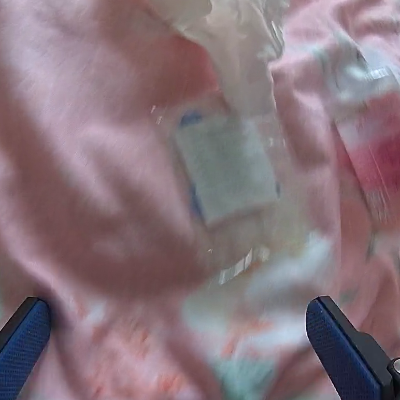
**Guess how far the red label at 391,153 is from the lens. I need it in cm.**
14.9

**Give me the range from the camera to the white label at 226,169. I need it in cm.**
12.6

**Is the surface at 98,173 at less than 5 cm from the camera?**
Nope.

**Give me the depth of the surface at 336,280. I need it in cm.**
13.5

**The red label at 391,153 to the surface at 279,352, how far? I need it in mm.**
116

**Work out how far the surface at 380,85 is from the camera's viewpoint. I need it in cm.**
14.6

